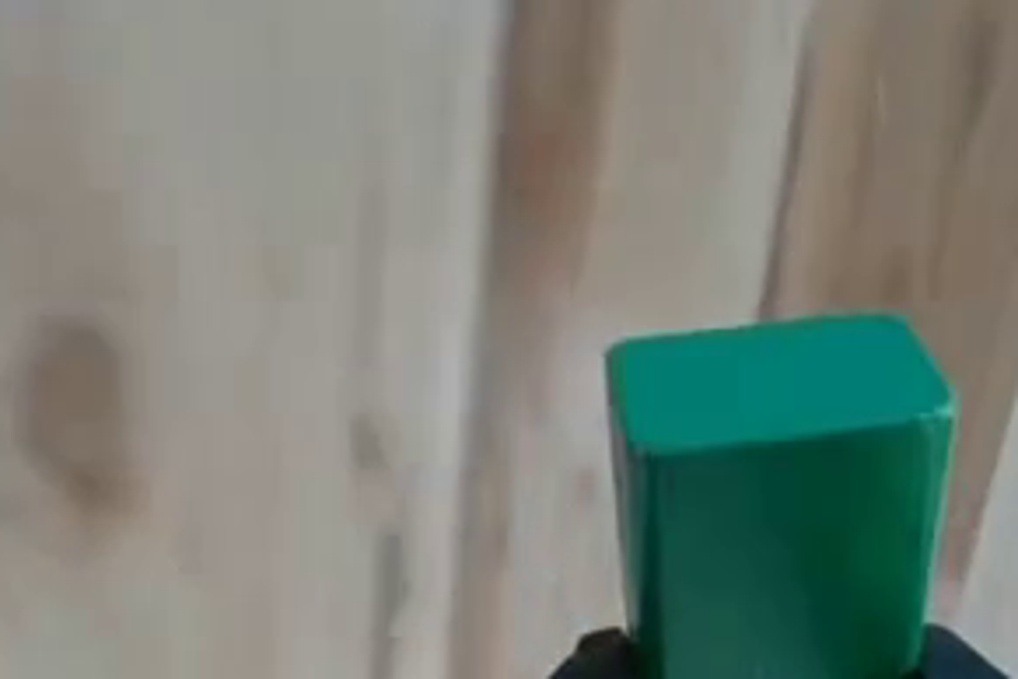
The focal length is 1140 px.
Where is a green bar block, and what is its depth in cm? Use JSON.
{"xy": [778, 418], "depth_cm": 7.9}
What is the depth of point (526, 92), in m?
0.17
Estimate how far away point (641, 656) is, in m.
0.09
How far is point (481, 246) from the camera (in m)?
0.18
